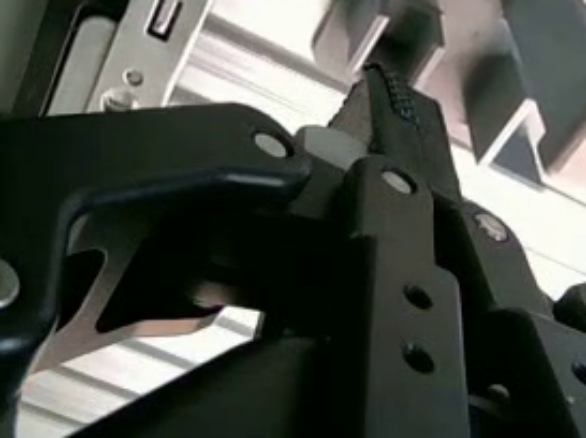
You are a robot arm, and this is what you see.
is pixel <149, 329> further away than 8 inches from cam
Answer:
No
What's the range from the camera to pixel <265, 153>, in inches? Reply in plain English.
Answer:
4.5 inches from the camera.
Which object lies further away from the lens, pixel <391, 243> or pixel <402, 84>? Reply in plain English.
Answer:
Pixel <402, 84> is more distant.
How much distance separates the camera from pixel <37, 50>, in inches? Reply in plain English.
Answer:
Estimated at 8.1 inches.
Please compare pixel <174, 192> and pixel <63, 101> and say which is nearer to the camera. Reply in plain English.
Answer:
Closer: pixel <174, 192>
